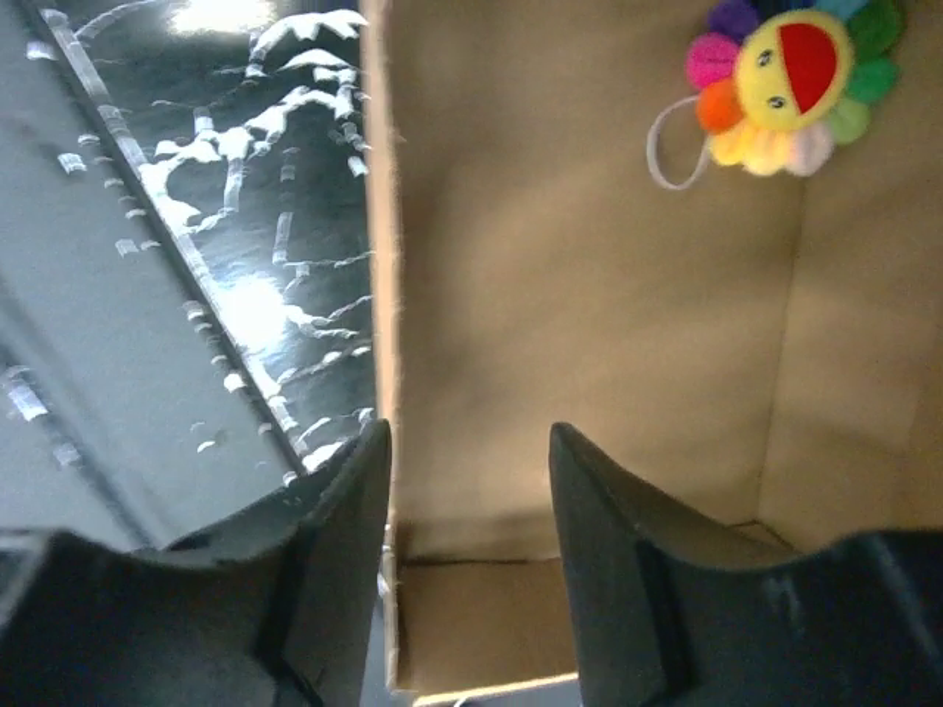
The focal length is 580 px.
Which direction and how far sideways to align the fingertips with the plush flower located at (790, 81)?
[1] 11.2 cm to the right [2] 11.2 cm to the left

[1]

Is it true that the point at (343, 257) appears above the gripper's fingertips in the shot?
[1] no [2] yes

[2]

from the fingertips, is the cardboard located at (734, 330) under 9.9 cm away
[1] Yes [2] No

[2]

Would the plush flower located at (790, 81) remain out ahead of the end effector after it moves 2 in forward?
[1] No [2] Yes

[2]

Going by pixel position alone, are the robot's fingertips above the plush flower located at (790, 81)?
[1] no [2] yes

[1]

